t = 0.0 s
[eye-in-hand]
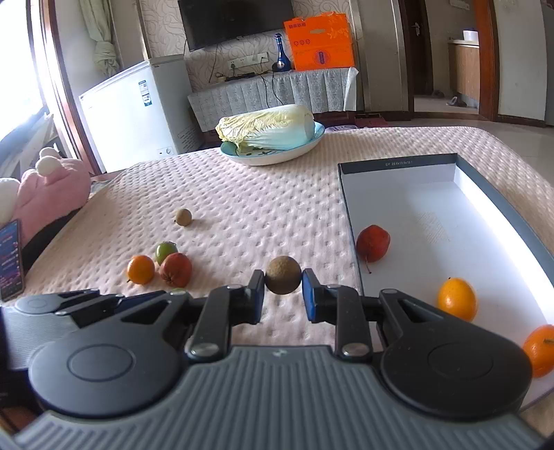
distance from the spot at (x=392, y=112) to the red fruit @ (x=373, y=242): 82.0 inches
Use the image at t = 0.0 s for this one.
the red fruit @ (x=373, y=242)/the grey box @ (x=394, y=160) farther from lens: the grey box
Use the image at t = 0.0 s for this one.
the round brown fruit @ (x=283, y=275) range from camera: 5.3 inches
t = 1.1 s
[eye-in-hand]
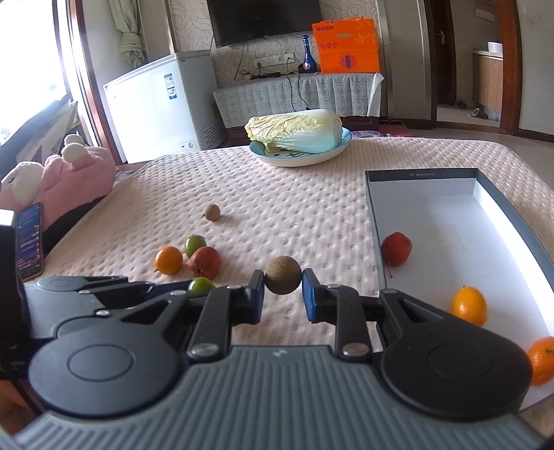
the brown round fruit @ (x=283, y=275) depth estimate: 5.3 inches
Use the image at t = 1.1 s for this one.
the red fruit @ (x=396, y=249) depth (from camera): 8.6 inches
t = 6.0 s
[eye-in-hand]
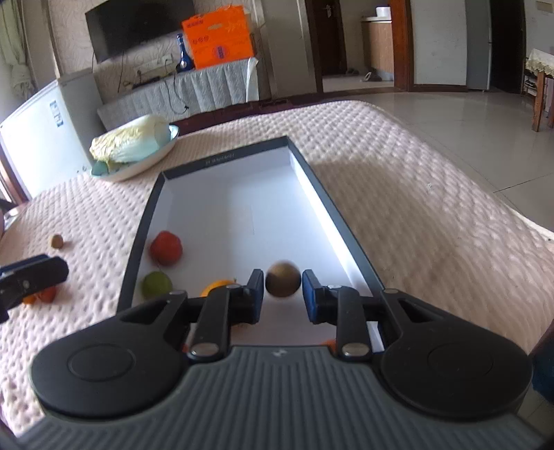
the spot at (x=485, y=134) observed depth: 54.2 inches
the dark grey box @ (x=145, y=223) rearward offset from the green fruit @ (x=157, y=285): 1.8 inches
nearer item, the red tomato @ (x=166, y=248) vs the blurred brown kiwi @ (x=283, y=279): the blurred brown kiwi
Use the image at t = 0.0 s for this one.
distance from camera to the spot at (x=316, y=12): 61.3 inches
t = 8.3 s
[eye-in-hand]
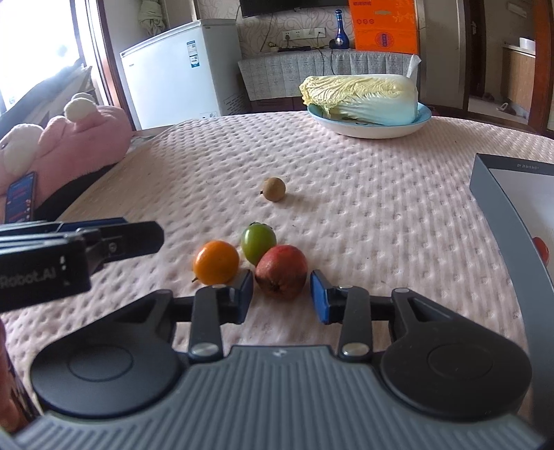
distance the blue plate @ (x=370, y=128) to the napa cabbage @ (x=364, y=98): 2.5 inches
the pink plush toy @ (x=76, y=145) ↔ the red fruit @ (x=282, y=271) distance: 15.9 inches
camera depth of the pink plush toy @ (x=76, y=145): 12.4 inches
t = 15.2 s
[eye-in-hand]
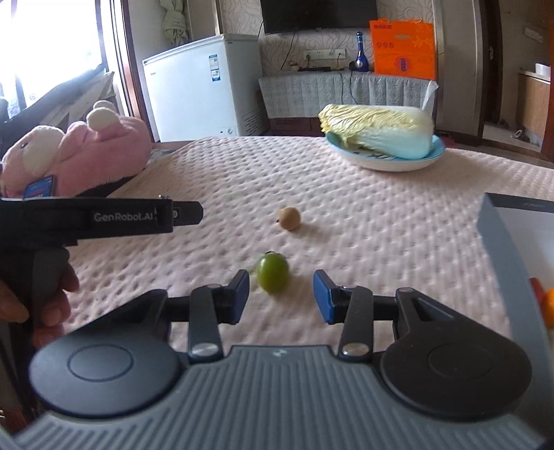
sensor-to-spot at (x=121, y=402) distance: 1.3 inches
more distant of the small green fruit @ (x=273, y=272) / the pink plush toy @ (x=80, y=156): the pink plush toy
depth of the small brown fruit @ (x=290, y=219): 10.2 inches
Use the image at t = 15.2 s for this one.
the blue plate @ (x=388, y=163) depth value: 12.6 inches
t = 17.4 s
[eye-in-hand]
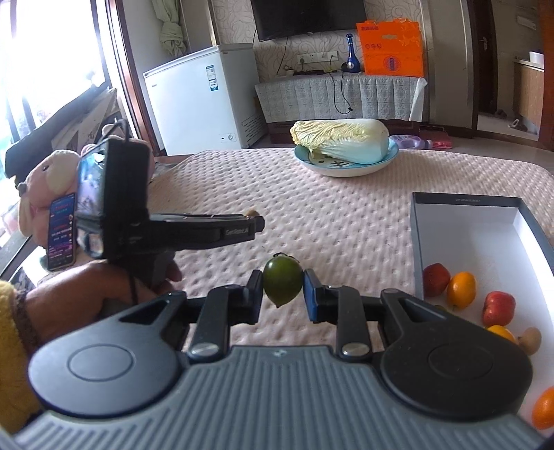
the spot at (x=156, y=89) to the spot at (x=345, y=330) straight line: 90.6 inches
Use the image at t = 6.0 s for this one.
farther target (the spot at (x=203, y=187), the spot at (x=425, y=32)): the spot at (x=425, y=32)
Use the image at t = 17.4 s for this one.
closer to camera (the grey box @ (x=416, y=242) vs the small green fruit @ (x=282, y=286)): the small green fruit
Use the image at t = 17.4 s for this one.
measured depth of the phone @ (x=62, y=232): 14.7 inches
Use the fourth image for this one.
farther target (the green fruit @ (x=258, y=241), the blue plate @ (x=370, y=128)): the blue plate
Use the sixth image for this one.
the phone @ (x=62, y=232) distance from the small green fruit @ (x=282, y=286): 19.6 inches
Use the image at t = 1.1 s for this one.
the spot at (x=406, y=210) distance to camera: 11.5 inches
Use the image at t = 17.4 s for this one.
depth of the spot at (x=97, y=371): 1.5 inches
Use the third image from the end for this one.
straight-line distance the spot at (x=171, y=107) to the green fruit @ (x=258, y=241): 76.0 inches
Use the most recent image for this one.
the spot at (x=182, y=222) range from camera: 6.5 inches
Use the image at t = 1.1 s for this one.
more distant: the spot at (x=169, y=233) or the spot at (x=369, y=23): the spot at (x=369, y=23)
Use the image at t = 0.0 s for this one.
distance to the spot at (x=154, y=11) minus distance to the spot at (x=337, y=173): 47.6 inches
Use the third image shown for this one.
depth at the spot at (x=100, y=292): 8.4 inches
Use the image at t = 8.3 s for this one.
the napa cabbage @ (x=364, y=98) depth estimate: 13.4 inches
